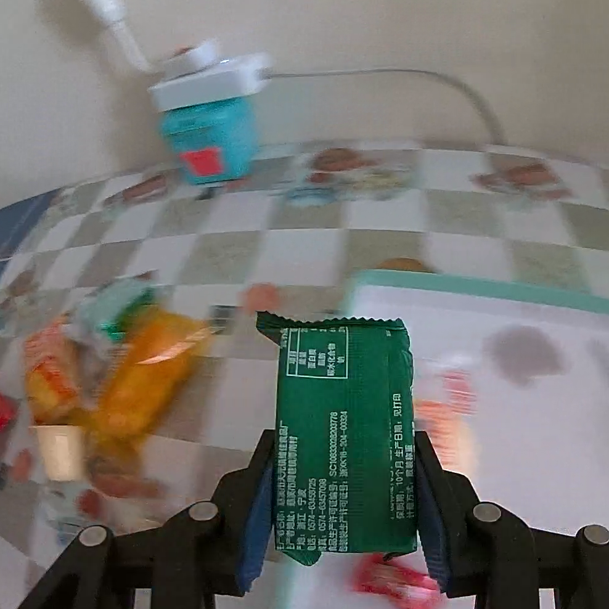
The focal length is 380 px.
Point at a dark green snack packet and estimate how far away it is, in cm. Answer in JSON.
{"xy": [346, 442], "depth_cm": 10.3}
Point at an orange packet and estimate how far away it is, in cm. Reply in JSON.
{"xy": [148, 387], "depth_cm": 20.9}
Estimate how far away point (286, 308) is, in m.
0.265
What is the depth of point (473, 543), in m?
0.070
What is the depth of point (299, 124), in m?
0.372
